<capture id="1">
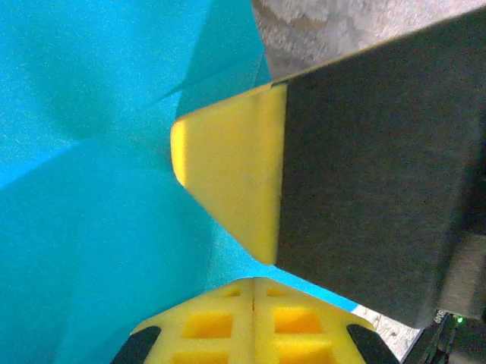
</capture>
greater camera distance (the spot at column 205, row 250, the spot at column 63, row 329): the spot at column 205, row 250
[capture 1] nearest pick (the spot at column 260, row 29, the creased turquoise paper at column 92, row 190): the creased turquoise paper at column 92, row 190
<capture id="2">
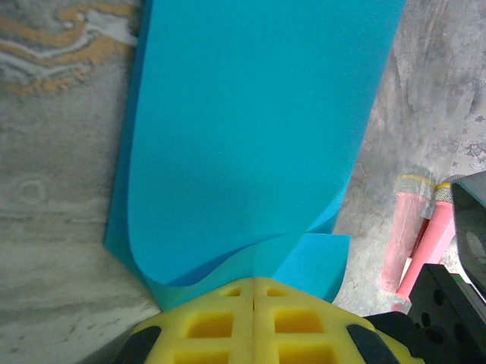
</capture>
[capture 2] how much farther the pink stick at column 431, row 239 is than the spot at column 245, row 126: 297 millimeters
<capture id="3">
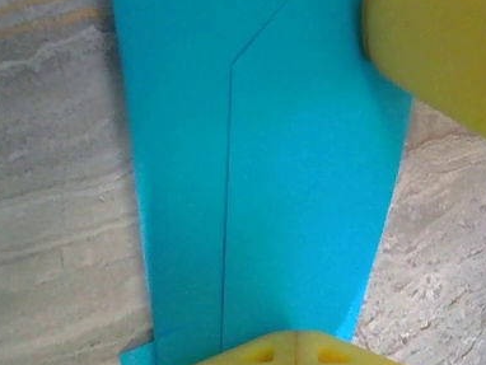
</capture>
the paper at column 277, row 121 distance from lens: 85 millimeters
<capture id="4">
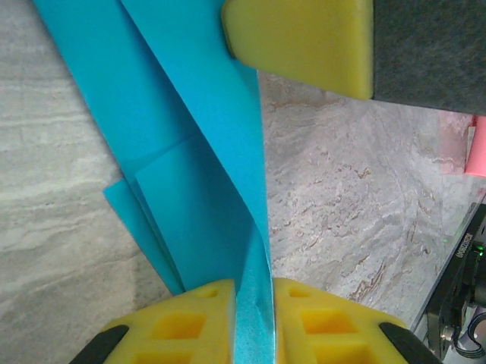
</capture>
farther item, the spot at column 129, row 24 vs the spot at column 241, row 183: the spot at column 241, row 183
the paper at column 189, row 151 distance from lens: 79 millimeters
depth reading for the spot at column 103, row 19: 62 millimeters
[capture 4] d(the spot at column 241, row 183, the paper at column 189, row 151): 19 millimeters
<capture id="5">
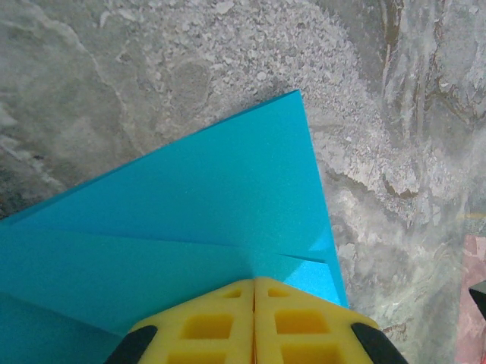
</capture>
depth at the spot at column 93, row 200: 66 millimeters
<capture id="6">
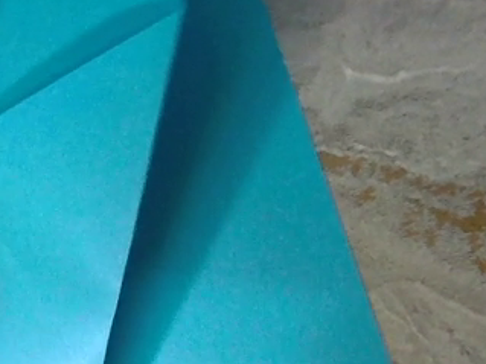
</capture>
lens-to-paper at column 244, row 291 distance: 108 millimeters
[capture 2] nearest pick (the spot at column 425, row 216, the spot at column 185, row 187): the spot at column 185, row 187
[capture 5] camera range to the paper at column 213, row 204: 83 millimeters
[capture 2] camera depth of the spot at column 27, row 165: 42 millimeters
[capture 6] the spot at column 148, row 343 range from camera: 121 millimeters
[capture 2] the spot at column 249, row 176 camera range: 81 millimeters
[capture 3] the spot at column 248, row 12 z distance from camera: 79 millimeters
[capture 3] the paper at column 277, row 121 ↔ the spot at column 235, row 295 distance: 31 millimeters
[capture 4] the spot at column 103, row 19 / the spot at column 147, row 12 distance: 10 millimeters
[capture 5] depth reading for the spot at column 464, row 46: 178 millimeters
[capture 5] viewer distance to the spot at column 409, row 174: 153 millimeters
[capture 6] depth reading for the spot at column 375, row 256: 95 millimeters
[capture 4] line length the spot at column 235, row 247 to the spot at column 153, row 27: 63 millimeters
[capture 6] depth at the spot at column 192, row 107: 97 millimeters
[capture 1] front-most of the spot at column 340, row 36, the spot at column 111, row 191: the spot at column 111, row 191
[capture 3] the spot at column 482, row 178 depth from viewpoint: 122 millimeters
